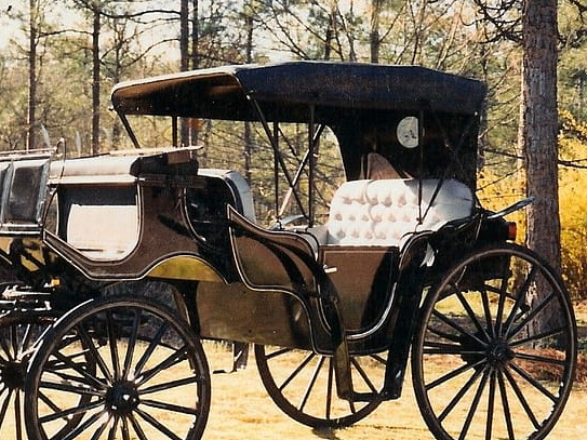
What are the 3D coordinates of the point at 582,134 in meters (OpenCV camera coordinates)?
(3.79, -1.12, 14.08)

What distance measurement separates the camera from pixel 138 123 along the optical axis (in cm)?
2455

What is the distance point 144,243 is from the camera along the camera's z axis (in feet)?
14.3

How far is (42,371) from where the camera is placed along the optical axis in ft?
13.5

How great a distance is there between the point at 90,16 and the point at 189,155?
15.0 m

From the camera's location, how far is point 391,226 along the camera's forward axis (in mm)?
5947

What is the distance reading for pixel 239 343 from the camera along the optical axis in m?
5.56

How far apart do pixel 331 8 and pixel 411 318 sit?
1205 centimetres

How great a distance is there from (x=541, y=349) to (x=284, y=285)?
14.5 feet

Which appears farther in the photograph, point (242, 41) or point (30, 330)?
point (242, 41)

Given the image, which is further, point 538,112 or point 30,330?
point 538,112

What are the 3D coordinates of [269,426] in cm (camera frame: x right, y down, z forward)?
(-14, 123, 627)

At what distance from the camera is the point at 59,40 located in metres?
21.6

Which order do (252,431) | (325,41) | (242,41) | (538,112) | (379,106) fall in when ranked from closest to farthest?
(379,106) → (252,431) → (538,112) → (325,41) → (242,41)

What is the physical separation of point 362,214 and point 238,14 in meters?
13.7

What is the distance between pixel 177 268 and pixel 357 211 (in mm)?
1776

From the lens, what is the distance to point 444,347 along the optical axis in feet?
17.4

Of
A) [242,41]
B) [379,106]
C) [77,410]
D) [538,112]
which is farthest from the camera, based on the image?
[242,41]

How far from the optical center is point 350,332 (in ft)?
17.3

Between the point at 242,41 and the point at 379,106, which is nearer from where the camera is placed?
the point at 379,106

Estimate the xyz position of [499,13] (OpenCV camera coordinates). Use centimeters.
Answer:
(193, -193, 998)

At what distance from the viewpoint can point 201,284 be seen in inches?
203

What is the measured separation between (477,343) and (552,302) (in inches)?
168
